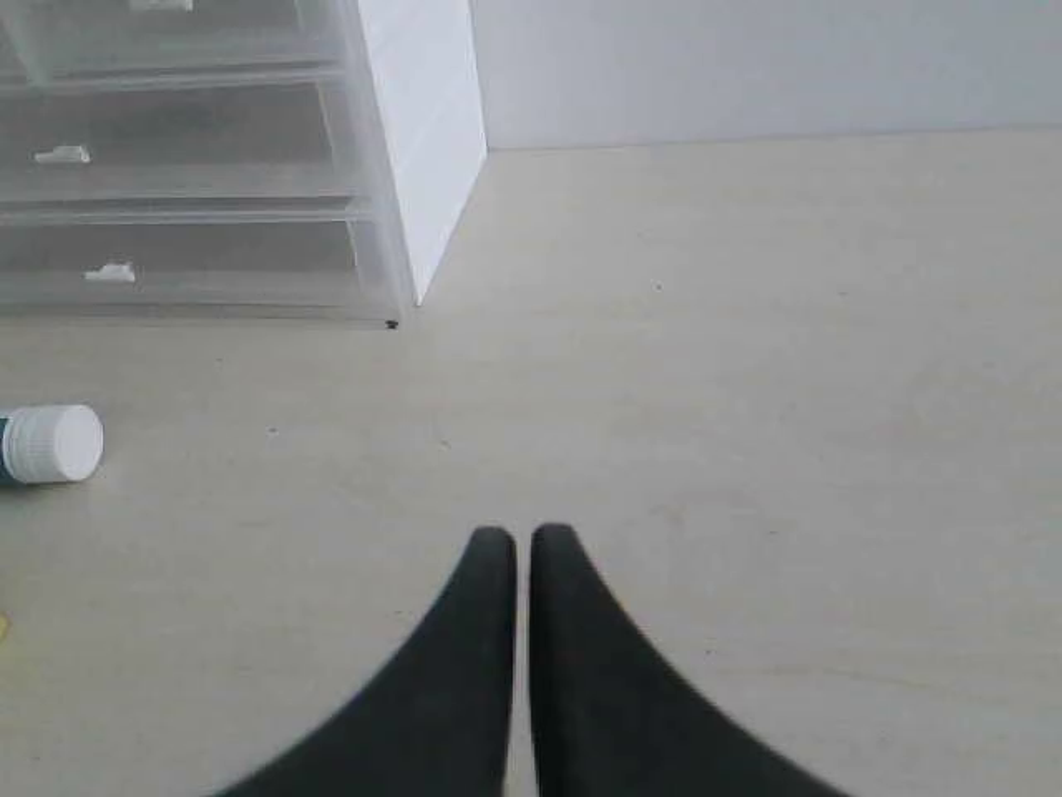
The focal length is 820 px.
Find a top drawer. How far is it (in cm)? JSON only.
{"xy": [78, 37], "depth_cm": 41.3}
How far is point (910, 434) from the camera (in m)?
0.362
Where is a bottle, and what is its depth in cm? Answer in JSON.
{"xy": [50, 444], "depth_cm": 37.3}
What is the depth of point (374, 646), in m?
0.302
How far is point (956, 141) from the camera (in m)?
0.597
